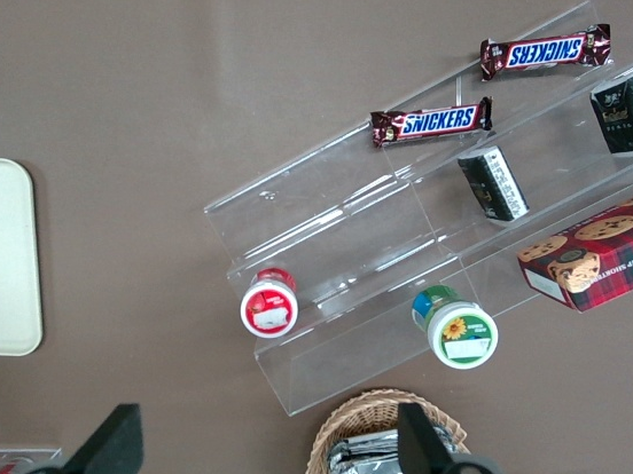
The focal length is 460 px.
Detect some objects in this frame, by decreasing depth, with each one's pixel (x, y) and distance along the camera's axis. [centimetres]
- Snickers candy bar: [389, 127]; 51.0 cm
- Snickers candy bar: [487, 173]; 43.5 cm
- white jar: [270, 306]; 40.1 cm
- white jar: [462, 334]; 35.3 cm

